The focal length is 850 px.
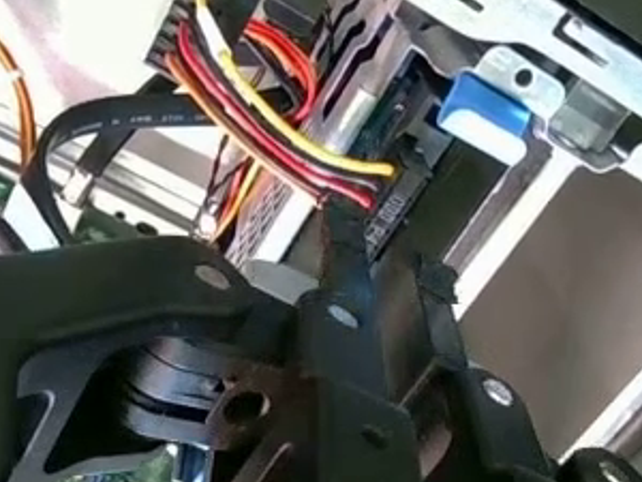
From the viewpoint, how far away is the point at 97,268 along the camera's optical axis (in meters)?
0.10

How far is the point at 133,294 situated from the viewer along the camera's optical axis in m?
0.10

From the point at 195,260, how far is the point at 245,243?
0.349 feet

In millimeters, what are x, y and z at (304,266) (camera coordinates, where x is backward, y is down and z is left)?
(-180, 6, 3)

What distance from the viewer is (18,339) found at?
0.08 metres

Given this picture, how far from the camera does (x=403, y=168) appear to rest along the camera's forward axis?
0.526 feet

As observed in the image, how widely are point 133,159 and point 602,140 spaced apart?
7.88 inches

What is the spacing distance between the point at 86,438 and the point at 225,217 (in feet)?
0.50

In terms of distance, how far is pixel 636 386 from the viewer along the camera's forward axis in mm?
177

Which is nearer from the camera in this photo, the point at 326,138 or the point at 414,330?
the point at 414,330

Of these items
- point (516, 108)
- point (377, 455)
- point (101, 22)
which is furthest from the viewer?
point (101, 22)

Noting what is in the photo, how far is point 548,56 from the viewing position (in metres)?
0.16

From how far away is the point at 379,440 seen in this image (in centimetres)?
9.0

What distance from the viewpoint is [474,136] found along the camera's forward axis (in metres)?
0.16

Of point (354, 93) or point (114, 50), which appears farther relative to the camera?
point (114, 50)

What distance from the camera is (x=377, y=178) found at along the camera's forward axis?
16.4 centimetres

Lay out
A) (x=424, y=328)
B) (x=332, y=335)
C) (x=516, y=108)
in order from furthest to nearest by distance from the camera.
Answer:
(x=516, y=108)
(x=424, y=328)
(x=332, y=335)

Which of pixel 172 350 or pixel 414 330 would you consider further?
pixel 414 330

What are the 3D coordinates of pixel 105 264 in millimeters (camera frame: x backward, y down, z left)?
(-101, 3, 26)

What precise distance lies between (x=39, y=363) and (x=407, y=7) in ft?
0.42

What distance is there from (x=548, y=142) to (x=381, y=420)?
8.9 cm

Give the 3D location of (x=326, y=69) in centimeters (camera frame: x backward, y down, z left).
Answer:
(-22.8, -4.4, -0.1)
